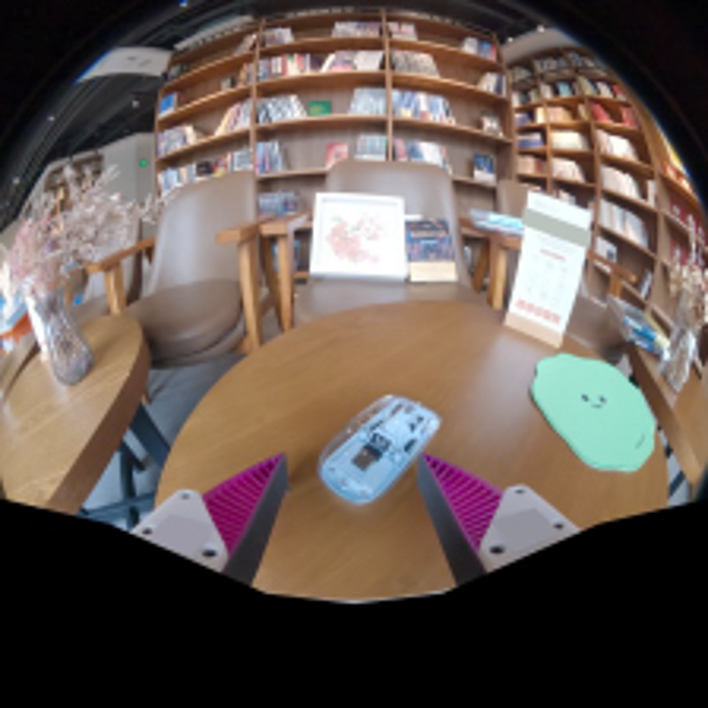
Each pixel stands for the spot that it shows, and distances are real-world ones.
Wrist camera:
Straight-line distance, the spot at (188, 267) to the spot at (510, 156)? Answer in a sentence.
Answer: The 3D distance between the spot at (188, 267) and the spot at (510, 156) comes to 81.8 inches.
Is the camera more than 70 inches away from the spot at (365, 216)?
Answer: Nope
The spot at (396, 156) nearer to the lens than the spot at (548, 188)?
Answer: Yep
Measure the straight-line distance from the spot at (387, 561) to the spot at (396, 156). Answer in a sentence.
Answer: The vector from the spot at (387, 561) to the spot at (396, 156) has a length of 74.0 inches.
I need the actual distance from the spot at (548, 188) to the spot at (365, 216), not the on-screen one. Answer in a sentence.
Answer: The direct distance between the spot at (548, 188) and the spot at (365, 216) works out to 108.5 inches.
How far from the camera would you say the spot at (510, 156) is? Answer in a sentence.
Answer: The camera is separated from the spot at (510, 156) by 51.8 inches.
Estimate the distance between the camera and the spot at (387, 561). Answer in a sentence.
Answer: The distance from the camera to the spot at (387, 561) is 5.5 inches.
Looking at this photo, what's the depth of the spot at (188, 267)? Answer in a sentence.
Answer: In this image, the depth of the spot at (188, 267) is roughly 34.6 inches.
